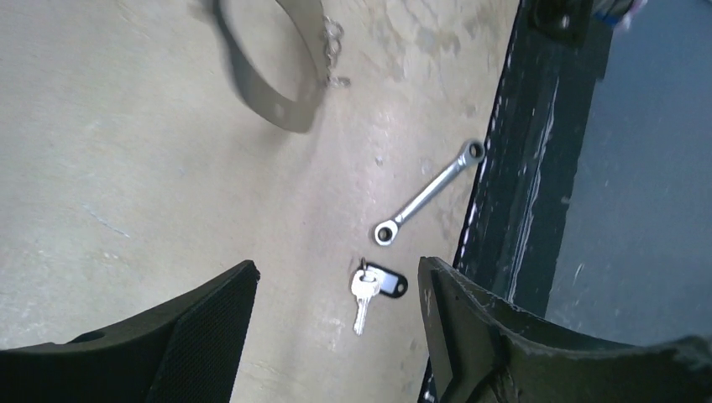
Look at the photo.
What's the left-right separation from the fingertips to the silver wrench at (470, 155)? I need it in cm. 10.9cm to the right
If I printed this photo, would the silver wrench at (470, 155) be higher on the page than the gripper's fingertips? yes
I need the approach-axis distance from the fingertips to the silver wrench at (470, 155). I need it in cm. 17.4cm
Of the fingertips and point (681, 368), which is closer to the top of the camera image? the fingertips
